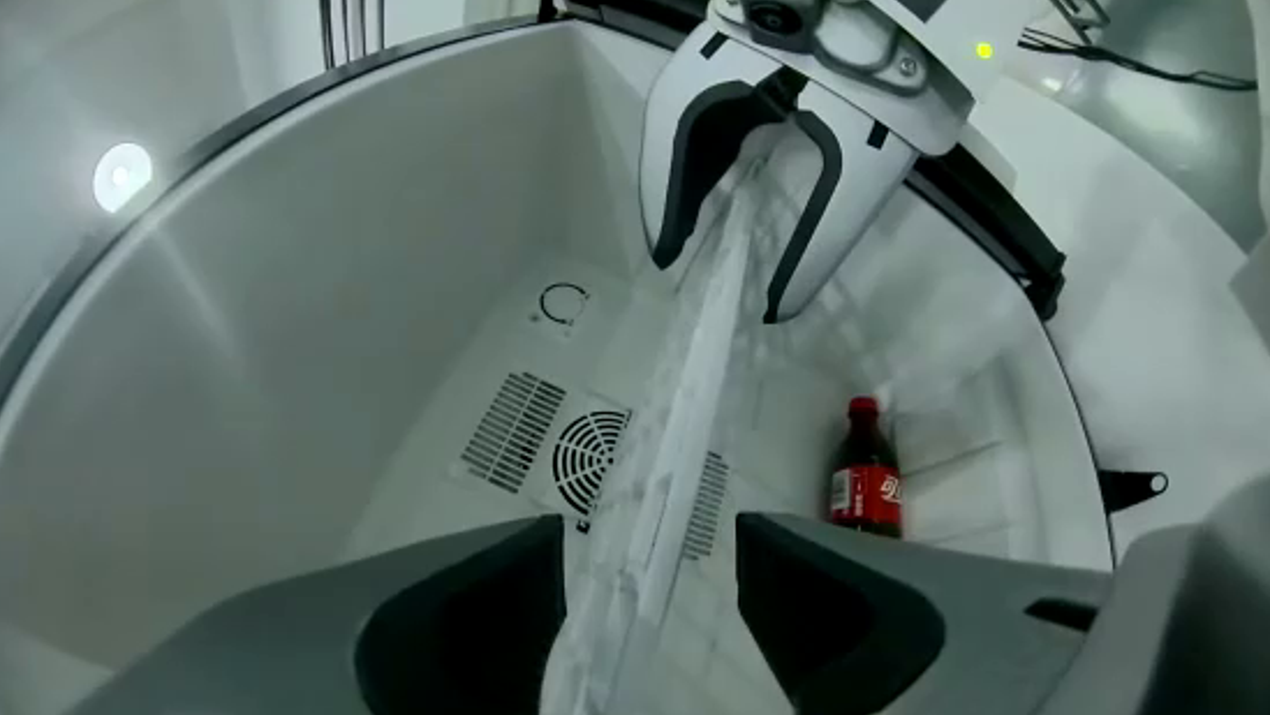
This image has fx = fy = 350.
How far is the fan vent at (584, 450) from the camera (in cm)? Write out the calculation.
Real size ≈ 7.0 cm
Endpoints: (565, 499), (600, 411)
Apparent size = √((600 - 565)² + (499 - 411)²) = 95 px
Depth = focal length · real size / apparent size = 350 · 7.0 / 95 = 25.8 cm
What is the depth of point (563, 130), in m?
0.23
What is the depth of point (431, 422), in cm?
22.5
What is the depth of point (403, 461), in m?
0.20
